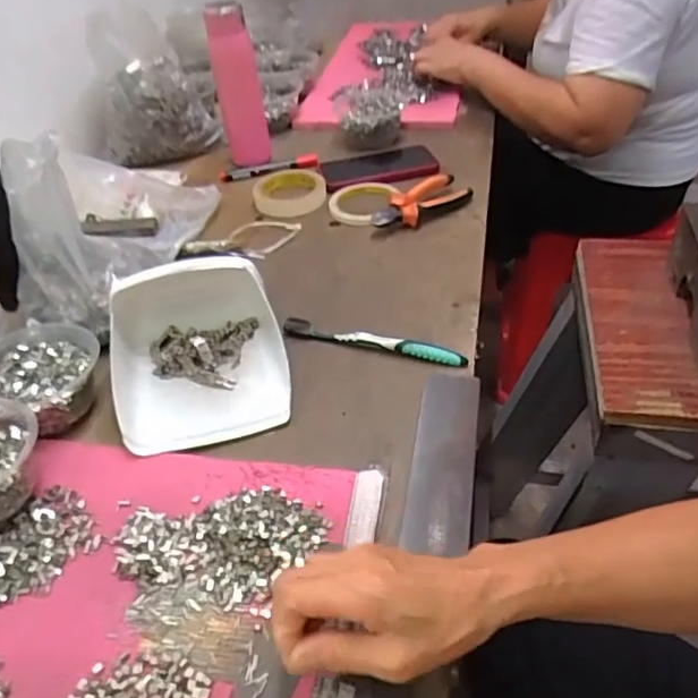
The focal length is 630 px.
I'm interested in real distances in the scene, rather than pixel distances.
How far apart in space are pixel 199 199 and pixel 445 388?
0.44 metres

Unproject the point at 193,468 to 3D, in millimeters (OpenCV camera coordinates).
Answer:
(-126, 97, 512)

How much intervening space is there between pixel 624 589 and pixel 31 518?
418 mm

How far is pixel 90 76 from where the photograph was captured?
0.96 metres

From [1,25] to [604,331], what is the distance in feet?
2.89

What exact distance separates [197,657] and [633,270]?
623 millimetres

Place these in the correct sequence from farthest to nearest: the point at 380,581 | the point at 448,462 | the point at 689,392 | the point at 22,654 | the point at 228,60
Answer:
the point at 228,60
the point at 689,392
the point at 448,462
the point at 22,654
the point at 380,581

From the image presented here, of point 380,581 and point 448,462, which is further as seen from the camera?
point 448,462

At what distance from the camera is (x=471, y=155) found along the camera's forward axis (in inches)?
36.34

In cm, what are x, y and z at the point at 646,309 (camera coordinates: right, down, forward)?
(32.3, -4.3, 68.9)

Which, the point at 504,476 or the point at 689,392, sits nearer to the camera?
the point at 689,392

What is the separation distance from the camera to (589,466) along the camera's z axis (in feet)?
2.12

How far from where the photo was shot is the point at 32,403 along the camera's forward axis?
1.742 feet

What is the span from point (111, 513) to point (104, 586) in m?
0.06

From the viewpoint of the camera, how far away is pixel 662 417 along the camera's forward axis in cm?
58.1

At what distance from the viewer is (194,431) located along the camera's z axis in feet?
1.79

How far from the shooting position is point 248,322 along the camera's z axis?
63.6cm

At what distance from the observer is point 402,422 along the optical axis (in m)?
0.55

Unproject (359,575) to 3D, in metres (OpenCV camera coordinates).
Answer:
(0.006, 0.120, 0.338)

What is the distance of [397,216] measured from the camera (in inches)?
30.30

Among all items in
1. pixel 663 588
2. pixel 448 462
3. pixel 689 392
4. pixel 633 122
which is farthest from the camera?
pixel 633 122

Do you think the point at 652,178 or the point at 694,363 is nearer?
the point at 694,363

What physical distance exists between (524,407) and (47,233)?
0.69 metres
